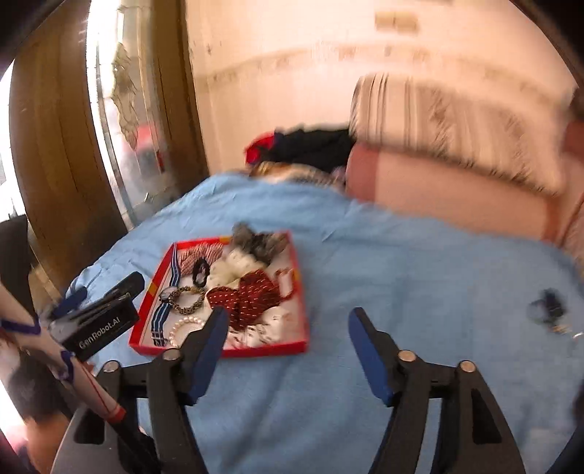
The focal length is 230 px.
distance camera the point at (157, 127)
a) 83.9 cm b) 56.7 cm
a) 83.9 cm

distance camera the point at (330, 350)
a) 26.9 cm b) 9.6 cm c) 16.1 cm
a) 26.9 cm

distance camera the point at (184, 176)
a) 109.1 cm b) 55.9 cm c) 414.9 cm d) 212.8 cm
a) 109.1 cm

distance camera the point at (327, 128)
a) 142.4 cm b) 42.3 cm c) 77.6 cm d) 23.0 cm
c) 77.6 cm

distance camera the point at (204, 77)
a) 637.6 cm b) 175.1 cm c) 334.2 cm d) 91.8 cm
d) 91.8 cm

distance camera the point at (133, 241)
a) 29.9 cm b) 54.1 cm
b) 54.1 cm

